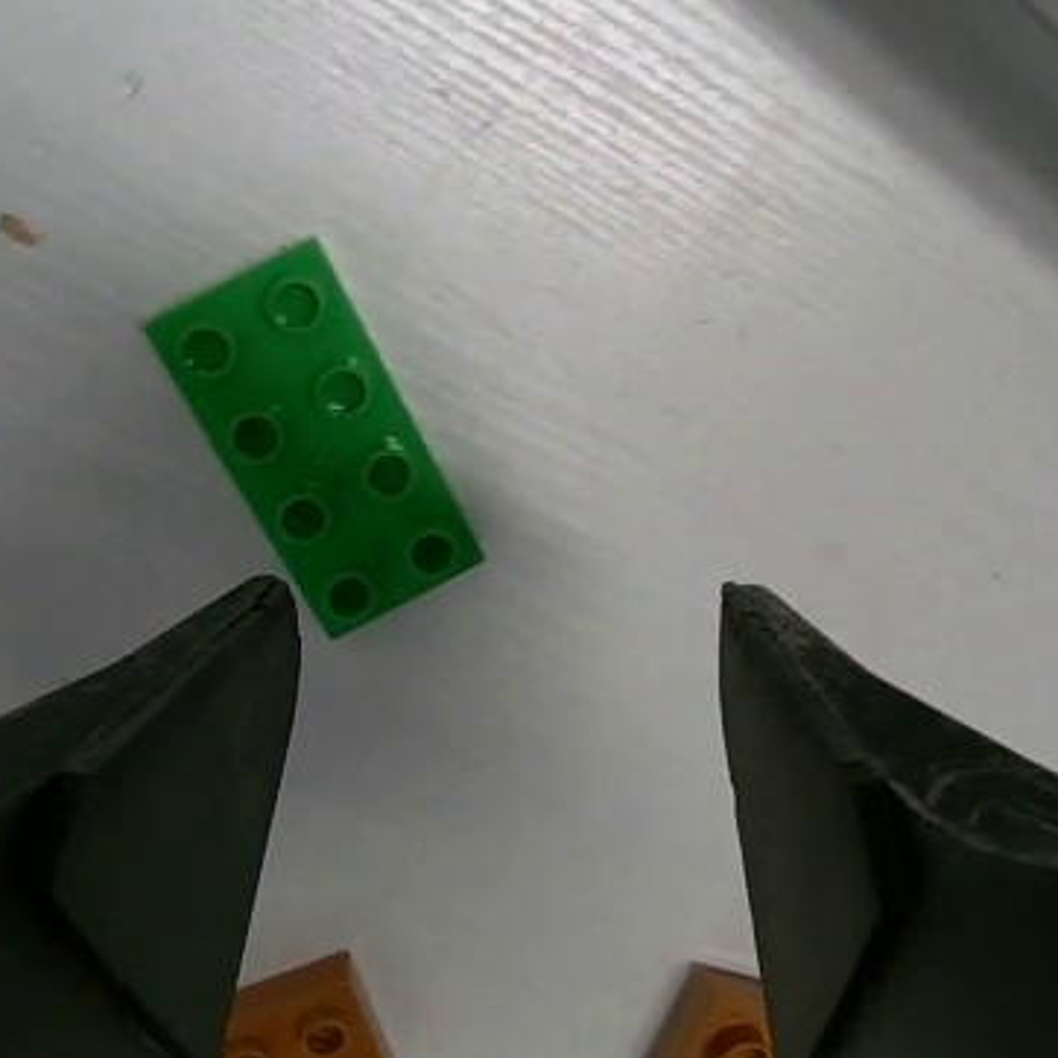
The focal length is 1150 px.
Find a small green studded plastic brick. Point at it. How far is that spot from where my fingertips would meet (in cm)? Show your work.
Where the fingertips would meet: at (503, 607), depth ≈ 14.9 cm
Small green studded plastic brick: at (270, 358), depth ≈ 18.8 cm
Ahead = object depth - fingertip depth = 18.8 - 14.9 = 3.9 cm
Right of the fingertips ≈ -4.0 cm
Down from the fingertips ≈ -3.6 cm
Straight-line distance = √(ahead² + right² + down²) = √(3.9² + (-4.0)² + (-3.6)²) = 6.6 cm
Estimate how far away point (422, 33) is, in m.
0.19
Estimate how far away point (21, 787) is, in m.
0.08
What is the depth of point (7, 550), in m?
0.20
